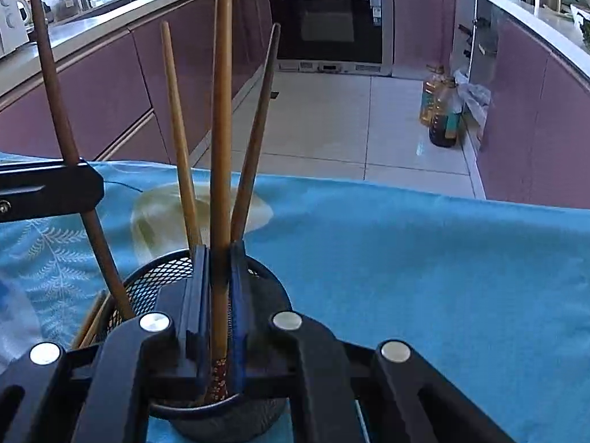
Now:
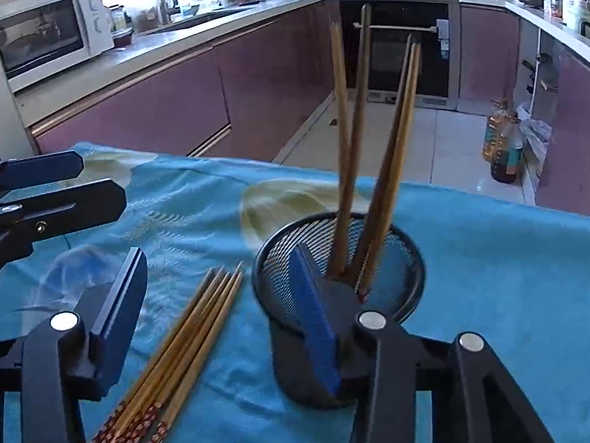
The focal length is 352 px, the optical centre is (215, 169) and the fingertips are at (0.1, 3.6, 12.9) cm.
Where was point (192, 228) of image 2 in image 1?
[86, 244]
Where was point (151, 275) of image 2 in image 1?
[47, 300]
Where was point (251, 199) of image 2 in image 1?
[143, 208]
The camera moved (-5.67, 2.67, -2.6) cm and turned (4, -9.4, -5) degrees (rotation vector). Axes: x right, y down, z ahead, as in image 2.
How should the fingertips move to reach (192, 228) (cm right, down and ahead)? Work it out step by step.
Same point in image 1: (86, 244)
Lens distortion: too large to triangulate
Estimated depth ≈ 36.3 cm
Right of the camera = (x - centre x) · depth / focal length = (192 - 215) · 36.3 / 352 = -2.4 cm
Down from the camera = (y - centre y) · depth / focal length = (228 - 169) · 36.3 / 352 = 6.1 cm
From the fingertips = (right, down, depth) - fingertips = (-2.4, 6.1, 36.3) - (0.1, 3.6, 12.9) = (-2.5, 2.5, 23.4) cm
If I closed now, would that point be between the fingertips? no
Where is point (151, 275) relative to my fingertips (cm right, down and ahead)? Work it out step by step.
Same point in image 1: (47, 300)
Lens distortion: too large to triangulate
Estimated depth ≈ 31.4 cm
Right of the camera ≈ -6.0 cm
Down from the camera ≈ 9.9 cm
From the fingertips = (right, down, depth) - fingertips = (-6.0, 9.9, 31.4) - (0.1, 3.6, 12.9) = (-6.1, 6.3, 18.5) cm
If I closed now, would that point be between the fingertips? no
